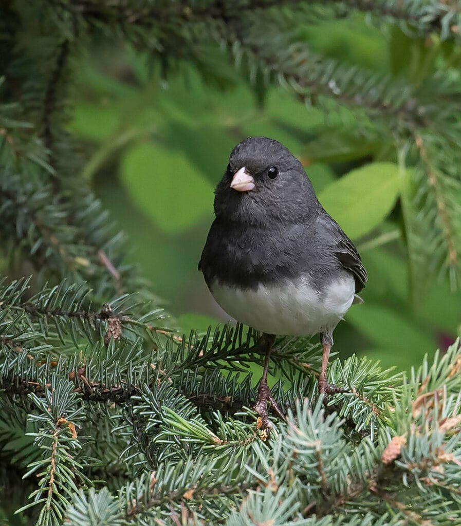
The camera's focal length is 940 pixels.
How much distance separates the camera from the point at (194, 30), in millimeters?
395 mm

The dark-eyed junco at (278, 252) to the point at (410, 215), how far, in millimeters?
79 mm

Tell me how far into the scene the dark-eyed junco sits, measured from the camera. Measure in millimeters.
345 mm

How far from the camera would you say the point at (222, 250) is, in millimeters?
351 mm

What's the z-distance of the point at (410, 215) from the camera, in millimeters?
396 mm

